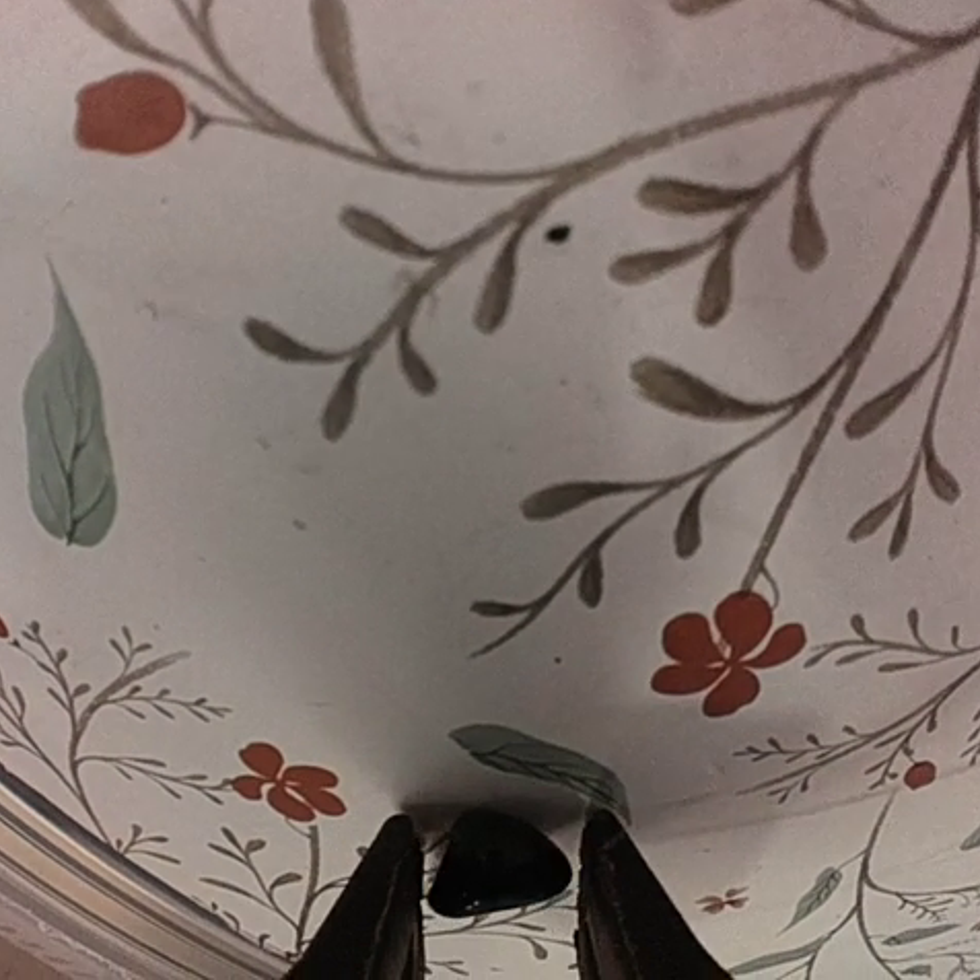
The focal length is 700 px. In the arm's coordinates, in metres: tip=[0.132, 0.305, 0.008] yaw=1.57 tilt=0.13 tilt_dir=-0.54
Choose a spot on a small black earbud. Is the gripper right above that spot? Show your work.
Small black earbud: at (497, 863)
Where the gripper would land: (498, 840)
Gap right in the image ≈ 0.000 m
Gap up in the image ≈ -0.001 m
Image right, in the arm's axes = (cos(yaw), sin(yaw)) = (cos(1.57), sin(1.57)) = (0.001, 1.000)
Image up, in the arm's axes = (-sin(yaw), cos(yaw)) = (-1.000, 0.001)
Move = gap right · image right + gap up · image up = 0.000 · (0.001, 1.000) + (-0.001) · (-1.000, 0.001) = (0.001, 0.000) m
Goal = tip + move = (0.132, 0.305) + (0.001, 0.000) = (0.133, 0.305) m
Distance to move = √(0.001² + 0.000²) = 0.001 m
Lined up (within 0.02 m)? 0.001 < 0.02, so yes
